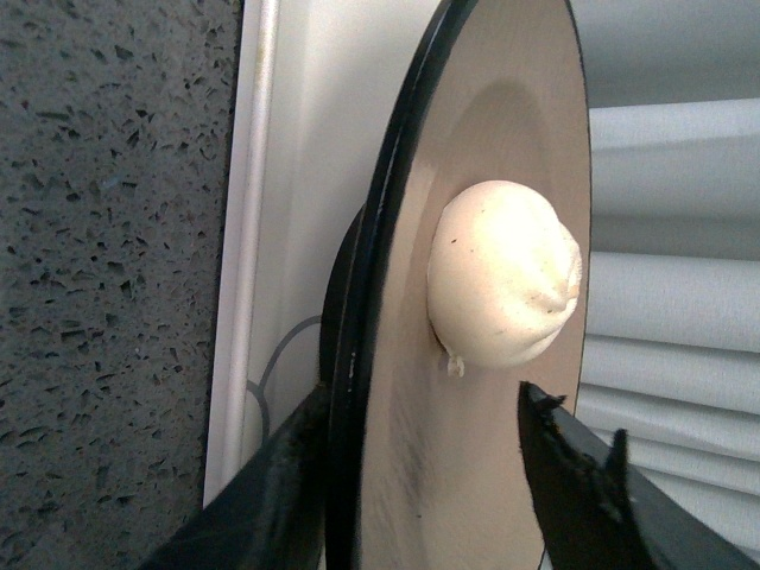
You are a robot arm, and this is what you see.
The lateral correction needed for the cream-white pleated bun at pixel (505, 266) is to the right.
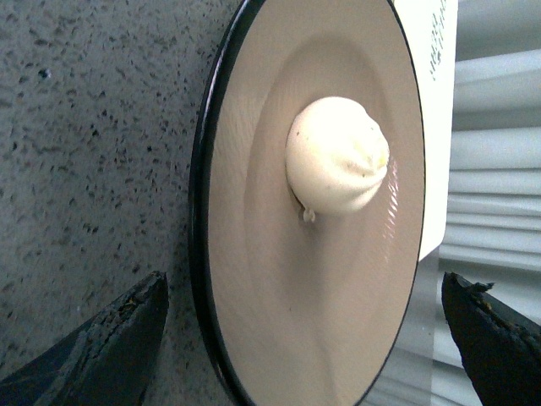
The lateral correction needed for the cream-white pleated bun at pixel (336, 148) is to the right.
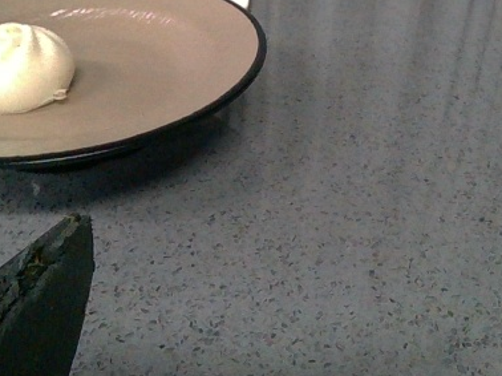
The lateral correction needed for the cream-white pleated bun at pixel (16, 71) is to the left.
